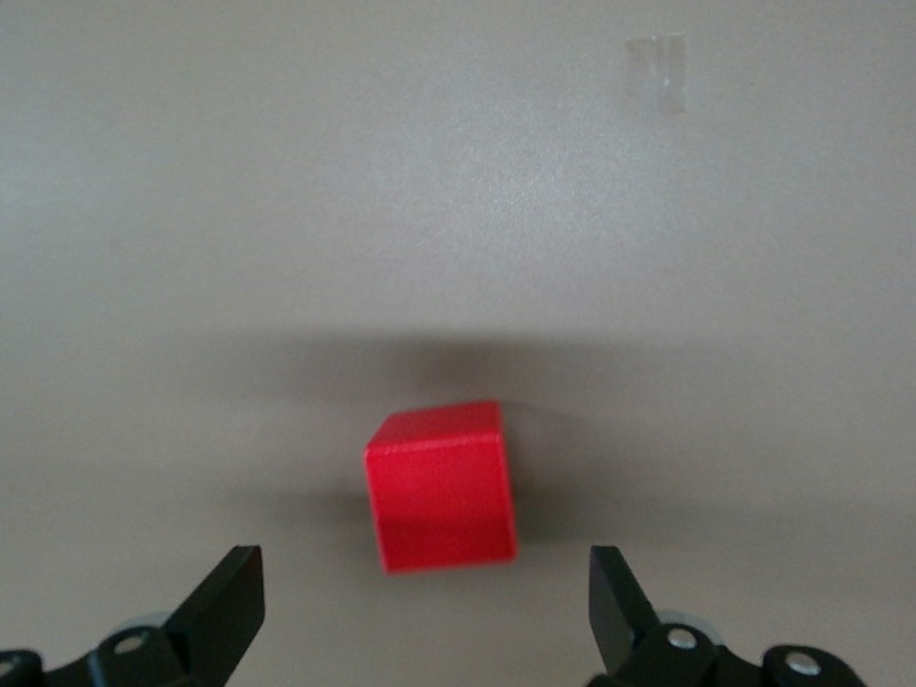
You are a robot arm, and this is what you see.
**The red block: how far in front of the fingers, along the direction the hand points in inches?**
1 inch ahead.

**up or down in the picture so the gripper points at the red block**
Needs to go up.

